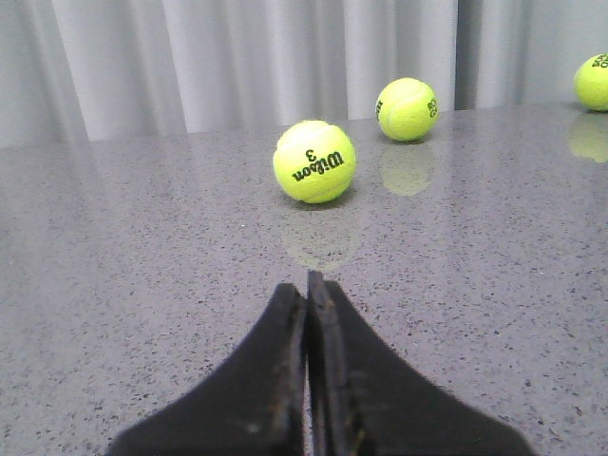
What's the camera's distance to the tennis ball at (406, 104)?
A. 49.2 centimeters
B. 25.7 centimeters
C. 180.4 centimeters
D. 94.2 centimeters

A.

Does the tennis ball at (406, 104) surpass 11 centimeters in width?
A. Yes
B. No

B.

